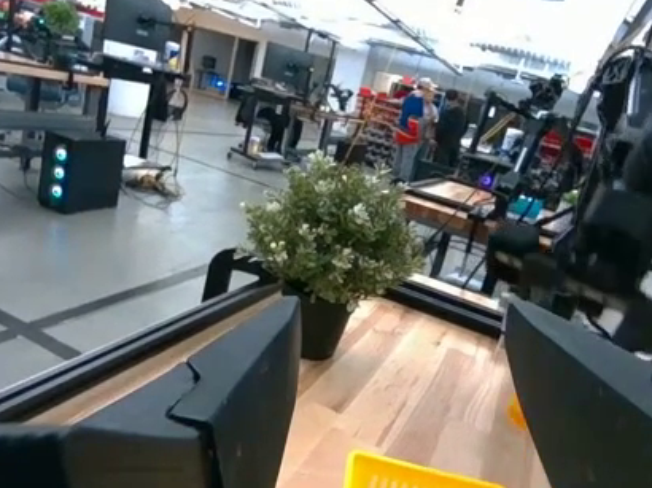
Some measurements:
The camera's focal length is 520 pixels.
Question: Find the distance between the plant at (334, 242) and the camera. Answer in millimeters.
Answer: 499

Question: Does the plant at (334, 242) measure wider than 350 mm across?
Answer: nope

